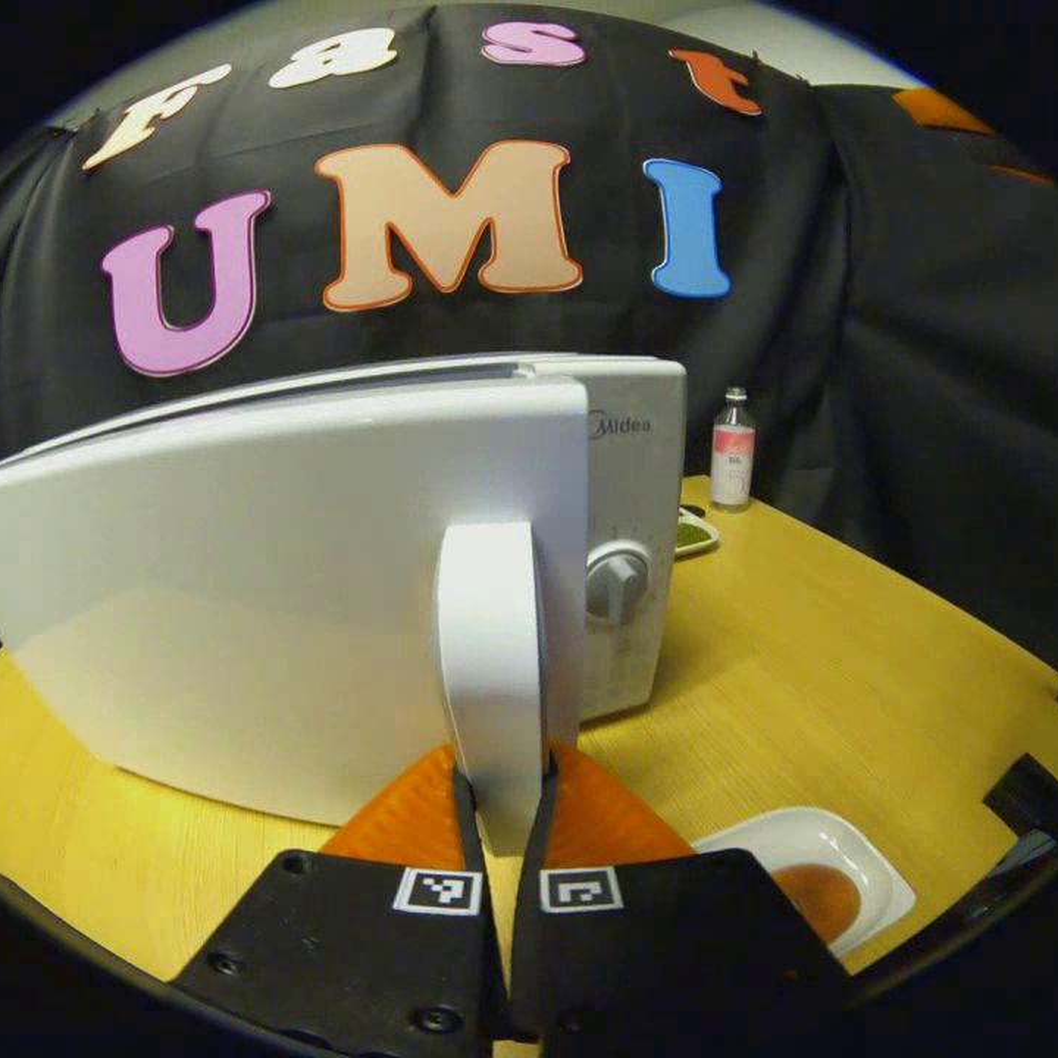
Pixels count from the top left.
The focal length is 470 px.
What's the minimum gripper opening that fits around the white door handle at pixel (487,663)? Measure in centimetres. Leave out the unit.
2
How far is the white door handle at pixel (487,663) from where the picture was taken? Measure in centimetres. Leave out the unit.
9
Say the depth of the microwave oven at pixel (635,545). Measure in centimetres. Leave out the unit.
21
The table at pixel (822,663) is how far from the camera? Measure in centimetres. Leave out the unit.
30
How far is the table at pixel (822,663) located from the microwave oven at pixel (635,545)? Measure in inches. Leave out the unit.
9
